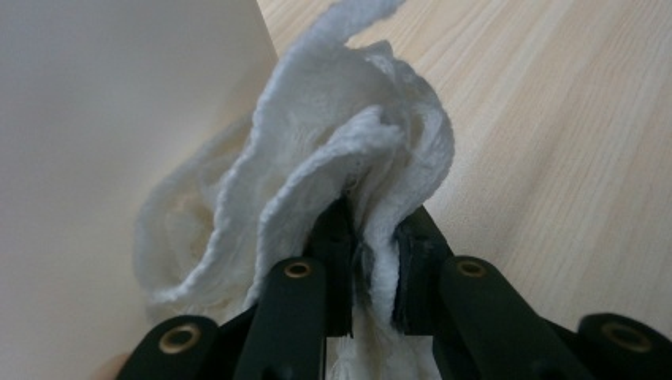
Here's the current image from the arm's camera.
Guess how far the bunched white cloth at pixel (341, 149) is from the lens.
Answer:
7.8 cm
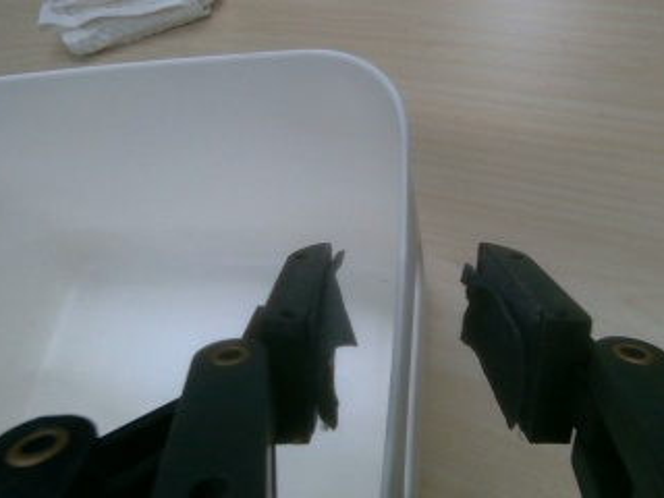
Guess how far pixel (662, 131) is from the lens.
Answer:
25.3 cm
